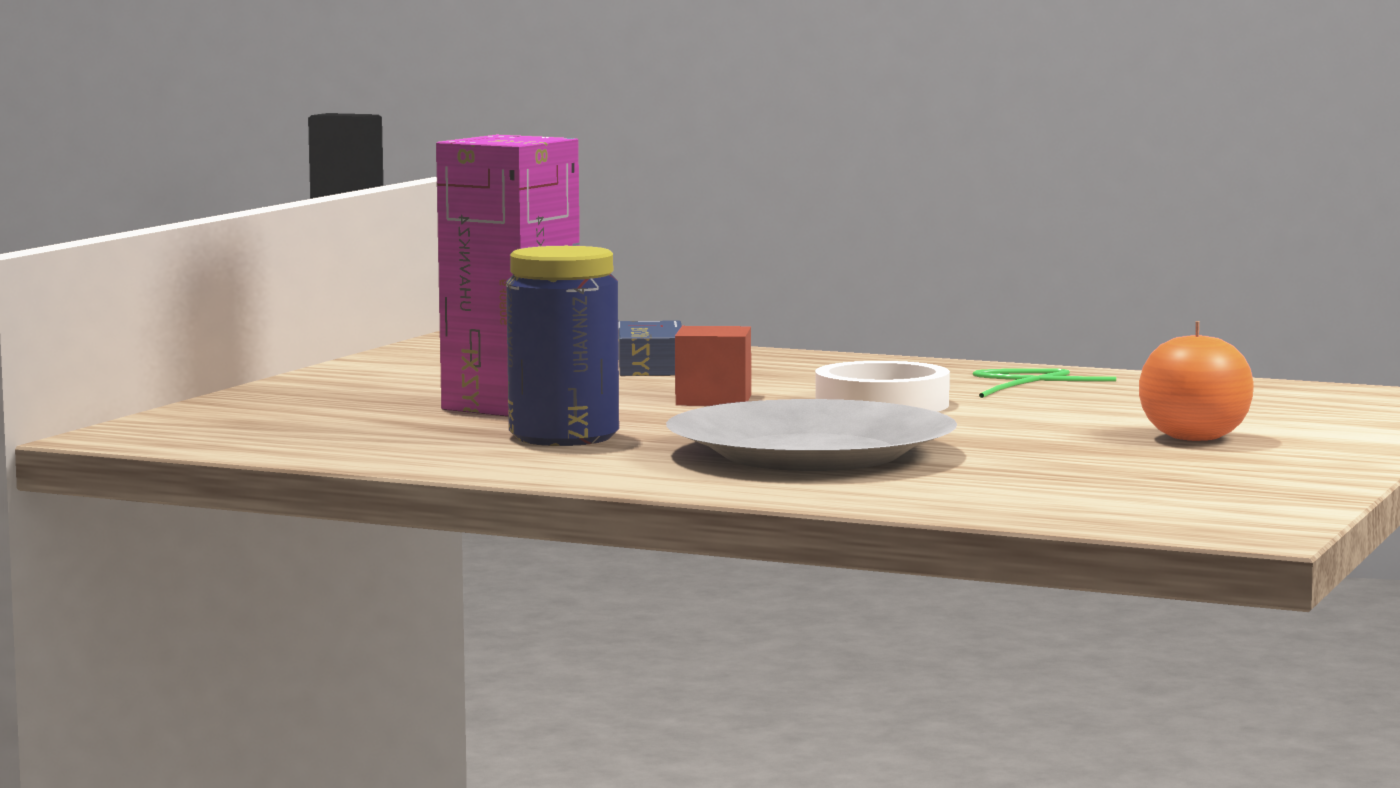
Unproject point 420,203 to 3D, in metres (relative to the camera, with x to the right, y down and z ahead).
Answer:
(-0.228, -0.155, 2.426)

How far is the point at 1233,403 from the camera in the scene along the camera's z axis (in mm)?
1925

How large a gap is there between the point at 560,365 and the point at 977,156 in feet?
11.04

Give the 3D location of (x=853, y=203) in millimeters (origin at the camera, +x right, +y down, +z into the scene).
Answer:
(273, -339, 5296)

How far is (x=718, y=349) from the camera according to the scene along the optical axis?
209.1 cm

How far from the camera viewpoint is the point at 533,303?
6.338 feet

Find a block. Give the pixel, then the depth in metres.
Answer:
(712, 365), 2.093 metres

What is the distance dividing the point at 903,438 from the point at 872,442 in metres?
0.02

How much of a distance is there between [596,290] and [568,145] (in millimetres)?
175

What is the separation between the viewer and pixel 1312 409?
6.797 feet

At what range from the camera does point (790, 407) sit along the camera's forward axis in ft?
6.54

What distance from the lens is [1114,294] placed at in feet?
17.06

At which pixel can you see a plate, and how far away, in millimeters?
[811,432], 1968 millimeters

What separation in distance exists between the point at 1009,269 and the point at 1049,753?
132.9cm

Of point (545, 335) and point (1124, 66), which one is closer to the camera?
point (545, 335)

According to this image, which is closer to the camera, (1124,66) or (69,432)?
(69,432)

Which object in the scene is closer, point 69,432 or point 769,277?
point 69,432

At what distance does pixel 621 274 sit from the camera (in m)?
5.43

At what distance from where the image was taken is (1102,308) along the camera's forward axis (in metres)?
5.21
